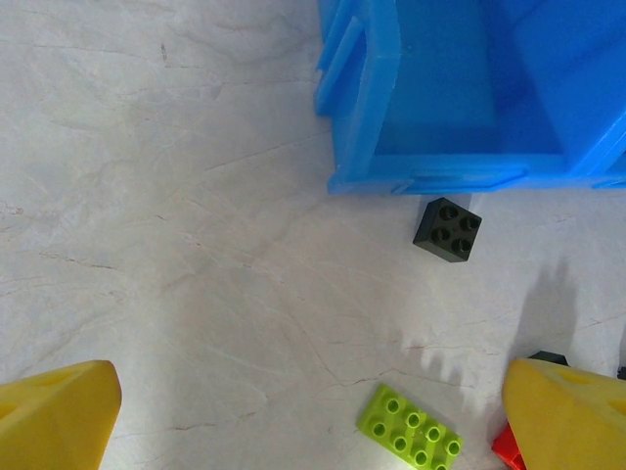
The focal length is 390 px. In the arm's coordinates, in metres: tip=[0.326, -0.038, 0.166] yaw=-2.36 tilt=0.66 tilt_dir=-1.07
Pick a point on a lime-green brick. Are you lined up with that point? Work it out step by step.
Lime-green brick: at (389, 420)
Spot straight below the gripper: (257, 335)
Gap right in the image ≈ 0.079 m
Gap up in the image ≈ -0.051 m
Image right, in the arm's axes = (cos(yaw), sin(yaw)) = (cos(-2.36), sin(-2.36)) = (-0.710, -0.704)
Image up, in the arm's axes = (-sin(yaw), cos(yaw)) = (0.704, -0.710)
Move = gap right × image right + gap up × image up = 0.079 × (-0.710, -0.704) + (-0.051) × (0.704, -0.710) = (-0.092, -0.019) m
New position = tip + move = (0.326, -0.038) + (-0.092, -0.019) = (0.234, -0.057) m
Distance to move = √((-0.092)² + (-0.019)²) = 0.094 m
Lined up (within 0.02 m)? 0.094 ≥ 0.02, so no
